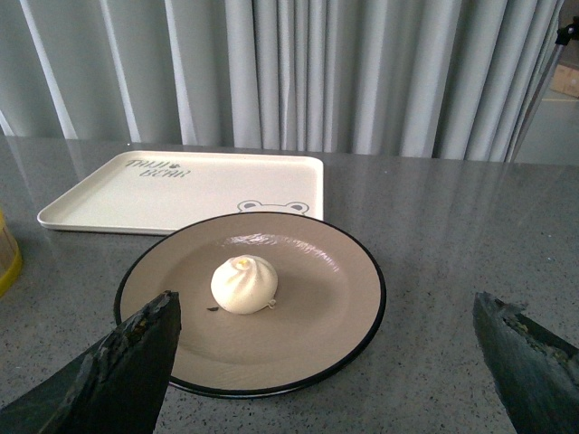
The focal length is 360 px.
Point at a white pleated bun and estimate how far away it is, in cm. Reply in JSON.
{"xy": [244, 284], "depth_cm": 29.7}
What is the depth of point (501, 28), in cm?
58.2
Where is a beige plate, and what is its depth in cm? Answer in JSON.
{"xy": [335, 289], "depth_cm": 32.6}
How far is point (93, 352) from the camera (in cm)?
7.2
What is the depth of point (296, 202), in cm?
53.1
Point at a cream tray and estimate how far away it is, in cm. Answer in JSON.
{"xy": [136, 194], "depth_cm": 54.7}
